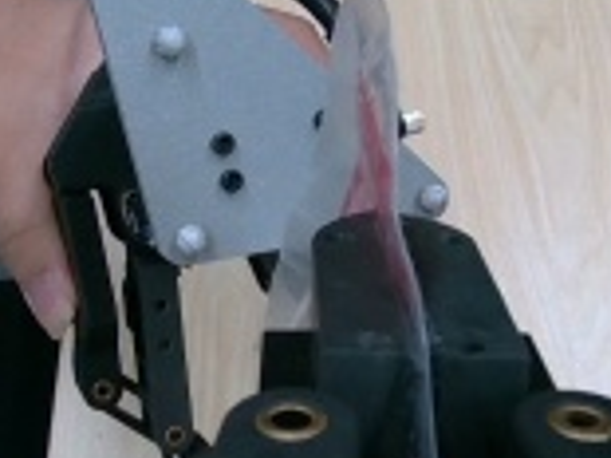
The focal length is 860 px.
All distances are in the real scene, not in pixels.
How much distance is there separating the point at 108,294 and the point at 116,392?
26 millimetres

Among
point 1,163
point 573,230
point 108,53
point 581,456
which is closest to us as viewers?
point 581,456

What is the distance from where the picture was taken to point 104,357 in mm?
223

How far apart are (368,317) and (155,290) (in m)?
0.14

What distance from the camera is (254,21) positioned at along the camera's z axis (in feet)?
0.52

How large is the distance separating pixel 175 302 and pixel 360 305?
138 millimetres

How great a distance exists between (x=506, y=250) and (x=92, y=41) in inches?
9.35

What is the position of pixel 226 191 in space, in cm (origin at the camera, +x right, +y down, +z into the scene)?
(-1.5, -0.7, 16.3)

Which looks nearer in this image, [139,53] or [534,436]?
[534,436]

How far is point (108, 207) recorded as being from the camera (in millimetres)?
215

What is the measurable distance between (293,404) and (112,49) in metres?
0.10

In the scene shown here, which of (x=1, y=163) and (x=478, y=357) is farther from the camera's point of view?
(x=1, y=163)

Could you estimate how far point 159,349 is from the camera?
22.0 cm

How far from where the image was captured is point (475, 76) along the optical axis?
0.46 m

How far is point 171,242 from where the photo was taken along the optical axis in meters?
0.16

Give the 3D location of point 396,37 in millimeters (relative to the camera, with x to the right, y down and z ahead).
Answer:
(50, -106, 474)

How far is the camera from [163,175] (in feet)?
0.52

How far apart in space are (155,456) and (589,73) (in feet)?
1.00

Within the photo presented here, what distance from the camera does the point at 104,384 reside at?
0.23m

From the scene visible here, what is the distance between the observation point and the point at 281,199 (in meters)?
0.17

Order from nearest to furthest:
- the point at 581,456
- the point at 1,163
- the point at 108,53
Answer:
the point at 581,456, the point at 108,53, the point at 1,163

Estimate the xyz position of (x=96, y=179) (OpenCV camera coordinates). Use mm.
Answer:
(-51, -12, 208)
